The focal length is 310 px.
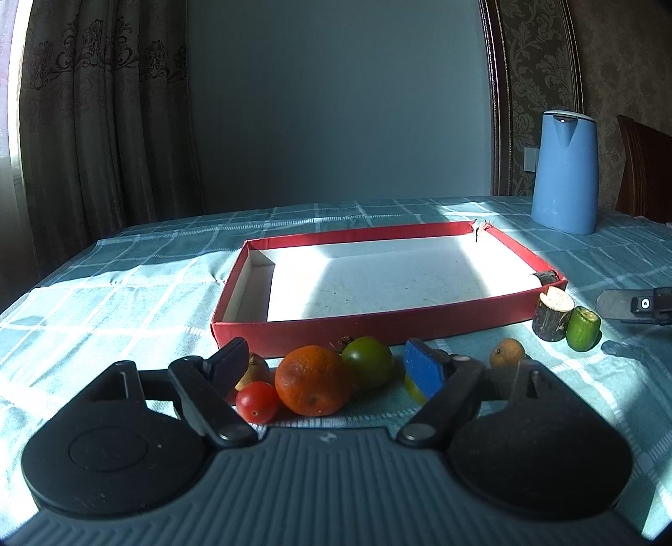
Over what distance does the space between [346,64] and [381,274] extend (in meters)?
1.038

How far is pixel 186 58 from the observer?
1.073 meters

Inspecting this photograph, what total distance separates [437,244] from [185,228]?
438mm

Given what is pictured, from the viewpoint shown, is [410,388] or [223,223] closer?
[410,388]

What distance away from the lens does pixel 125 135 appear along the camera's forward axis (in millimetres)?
819

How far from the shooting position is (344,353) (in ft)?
0.631

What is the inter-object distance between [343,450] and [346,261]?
1.074 ft

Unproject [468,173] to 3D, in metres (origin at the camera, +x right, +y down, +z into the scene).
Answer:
(0.531, -0.357, 1.076)

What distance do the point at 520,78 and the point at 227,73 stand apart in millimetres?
1157

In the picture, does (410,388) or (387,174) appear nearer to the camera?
(410,388)

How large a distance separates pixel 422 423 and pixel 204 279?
1.104 ft

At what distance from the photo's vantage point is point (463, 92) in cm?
95.5

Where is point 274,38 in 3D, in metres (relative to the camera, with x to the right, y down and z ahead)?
(-0.220, -0.931, 1.020)

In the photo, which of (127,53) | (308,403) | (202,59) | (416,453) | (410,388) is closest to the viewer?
(416,453)

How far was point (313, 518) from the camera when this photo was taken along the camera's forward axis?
38 millimetres

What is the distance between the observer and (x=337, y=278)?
1.116 feet

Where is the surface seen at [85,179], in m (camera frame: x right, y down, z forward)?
(-0.713, -0.255, 0.689)

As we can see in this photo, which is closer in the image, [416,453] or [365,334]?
[416,453]

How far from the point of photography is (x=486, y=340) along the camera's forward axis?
224mm

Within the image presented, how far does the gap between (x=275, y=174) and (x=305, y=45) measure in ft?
1.843

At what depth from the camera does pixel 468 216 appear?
539 millimetres

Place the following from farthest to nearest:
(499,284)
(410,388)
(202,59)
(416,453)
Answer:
(202,59)
(499,284)
(410,388)
(416,453)

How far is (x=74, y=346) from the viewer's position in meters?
0.227
